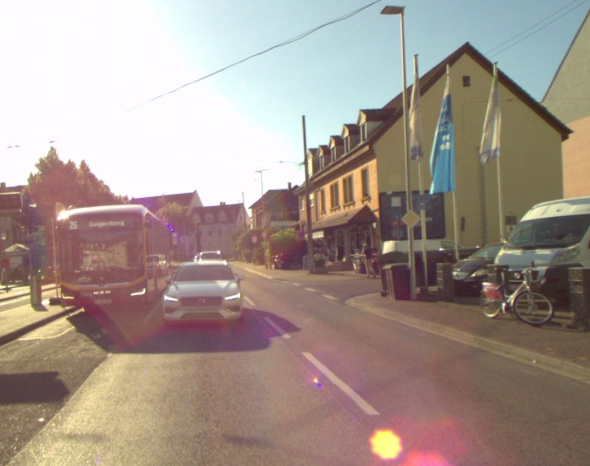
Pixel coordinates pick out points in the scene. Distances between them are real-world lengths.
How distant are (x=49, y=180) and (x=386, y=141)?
127 ft

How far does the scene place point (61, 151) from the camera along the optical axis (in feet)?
178

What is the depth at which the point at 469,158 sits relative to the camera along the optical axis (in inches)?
1246

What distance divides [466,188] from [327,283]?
37.8 feet

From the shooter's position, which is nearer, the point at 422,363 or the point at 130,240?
the point at 422,363

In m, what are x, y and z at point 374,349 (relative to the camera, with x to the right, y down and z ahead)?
(1.26, 2.02, 8.79)

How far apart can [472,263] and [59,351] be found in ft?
39.3

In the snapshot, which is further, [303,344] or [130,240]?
[130,240]

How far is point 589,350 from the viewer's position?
8.25 meters

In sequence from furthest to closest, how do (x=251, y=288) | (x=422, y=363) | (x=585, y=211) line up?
(x=251, y=288), (x=585, y=211), (x=422, y=363)

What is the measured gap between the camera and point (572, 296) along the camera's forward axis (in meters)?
9.31

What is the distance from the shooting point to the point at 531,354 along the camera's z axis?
25.9 ft

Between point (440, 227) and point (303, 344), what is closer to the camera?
point (303, 344)

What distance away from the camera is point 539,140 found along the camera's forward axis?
107 ft

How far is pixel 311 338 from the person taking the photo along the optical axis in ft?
32.2

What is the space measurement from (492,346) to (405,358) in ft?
5.19

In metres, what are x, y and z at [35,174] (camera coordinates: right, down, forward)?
(-30.69, -6.96, 53.63)

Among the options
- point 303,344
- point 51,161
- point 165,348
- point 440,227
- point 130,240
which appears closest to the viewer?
point 165,348

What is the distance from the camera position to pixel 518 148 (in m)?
32.3

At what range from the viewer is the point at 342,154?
38491mm

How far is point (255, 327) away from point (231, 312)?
2.16ft

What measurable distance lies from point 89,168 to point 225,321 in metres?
61.1

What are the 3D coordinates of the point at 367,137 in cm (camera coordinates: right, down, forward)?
(400, -574, 3204)
